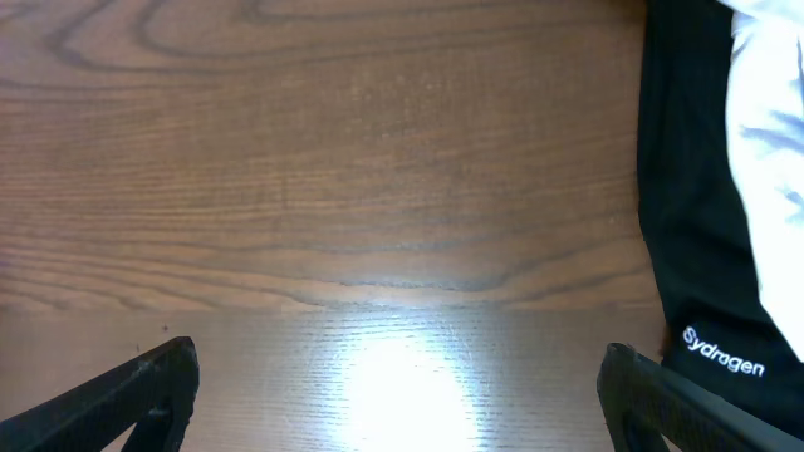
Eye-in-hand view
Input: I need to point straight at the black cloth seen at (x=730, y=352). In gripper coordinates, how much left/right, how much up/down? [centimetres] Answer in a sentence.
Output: It's 20.3 cm right and 10.3 cm down in the gripper's frame.
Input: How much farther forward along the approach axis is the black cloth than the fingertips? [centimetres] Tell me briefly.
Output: Around 12.2 cm forward.
